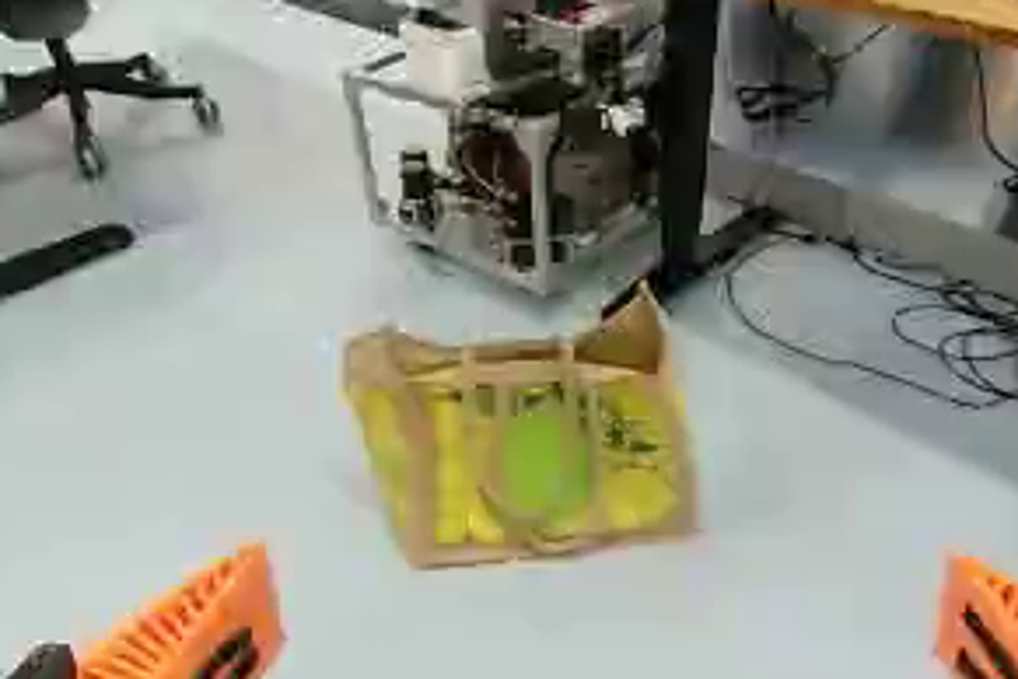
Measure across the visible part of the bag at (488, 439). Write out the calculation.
Real size ~ 46.7 cm
Edges: (367, 456), (679, 414)
Size in the image = sqrt((679 - 367)**2 + (456 - 414)**2) = 315 px
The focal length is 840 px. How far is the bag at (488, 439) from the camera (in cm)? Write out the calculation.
Depth = focal length * real size / size in the image = 840 * 46.7 / 315 = 124.5 cm
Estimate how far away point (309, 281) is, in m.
1.853
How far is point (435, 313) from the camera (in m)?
1.757
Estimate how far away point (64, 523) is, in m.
1.332
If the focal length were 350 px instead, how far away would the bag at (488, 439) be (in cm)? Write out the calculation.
Depth = focal length * real size / size in the image = 350 * 46.7 / 315 = 51.9 cm
